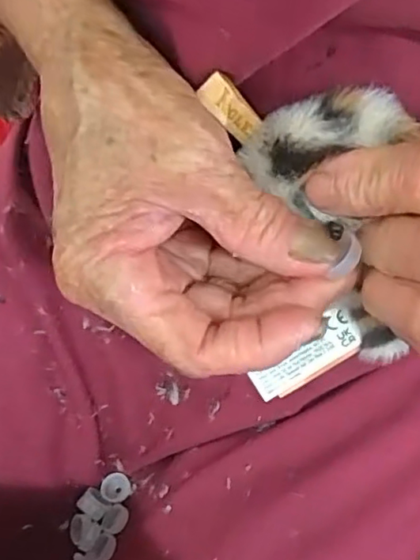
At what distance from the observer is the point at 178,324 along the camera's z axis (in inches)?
7.00

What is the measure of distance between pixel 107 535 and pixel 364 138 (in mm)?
241

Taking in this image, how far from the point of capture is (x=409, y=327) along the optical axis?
16.4 centimetres

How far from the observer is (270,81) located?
0.641 feet

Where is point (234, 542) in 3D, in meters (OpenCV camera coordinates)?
(0.011, 0.117, 0.239)

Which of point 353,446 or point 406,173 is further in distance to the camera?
point 353,446

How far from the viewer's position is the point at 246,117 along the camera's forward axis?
20.3cm

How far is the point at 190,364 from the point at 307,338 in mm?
38

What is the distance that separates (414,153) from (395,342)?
86 millimetres

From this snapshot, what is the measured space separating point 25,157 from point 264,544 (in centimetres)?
24.5

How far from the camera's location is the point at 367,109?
17.4 cm

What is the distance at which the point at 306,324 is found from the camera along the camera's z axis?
0.584ft

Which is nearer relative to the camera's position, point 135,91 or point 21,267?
point 135,91

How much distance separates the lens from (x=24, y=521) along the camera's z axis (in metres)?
0.290

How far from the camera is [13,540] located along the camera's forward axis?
0.930 ft

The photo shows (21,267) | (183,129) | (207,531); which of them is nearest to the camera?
(183,129)

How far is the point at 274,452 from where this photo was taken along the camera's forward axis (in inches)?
10.21

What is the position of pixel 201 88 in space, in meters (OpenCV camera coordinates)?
(-0.002, -0.058, 0.189)

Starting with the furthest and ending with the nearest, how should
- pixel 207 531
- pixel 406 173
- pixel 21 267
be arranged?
pixel 21 267 > pixel 207 531 > pixel 406 173

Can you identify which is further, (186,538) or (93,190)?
(186,538)

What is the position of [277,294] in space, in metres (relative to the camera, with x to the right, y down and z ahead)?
(0.023, 0.006, 0.193)

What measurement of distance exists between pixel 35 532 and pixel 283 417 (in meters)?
0.147

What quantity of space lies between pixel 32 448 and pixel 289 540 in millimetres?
141
